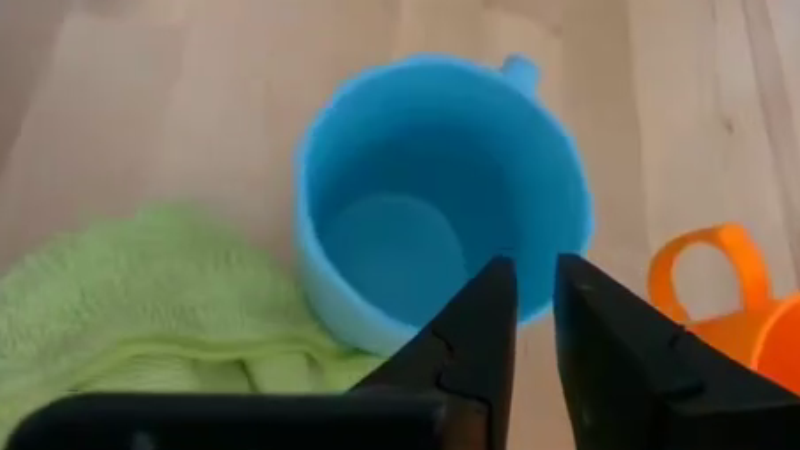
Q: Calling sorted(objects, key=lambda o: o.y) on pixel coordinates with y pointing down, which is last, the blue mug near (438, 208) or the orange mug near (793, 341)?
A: the orange mug
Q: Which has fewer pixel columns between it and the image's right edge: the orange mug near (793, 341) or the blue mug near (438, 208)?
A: the orange mug
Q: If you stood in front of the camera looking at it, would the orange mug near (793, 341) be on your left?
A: yes
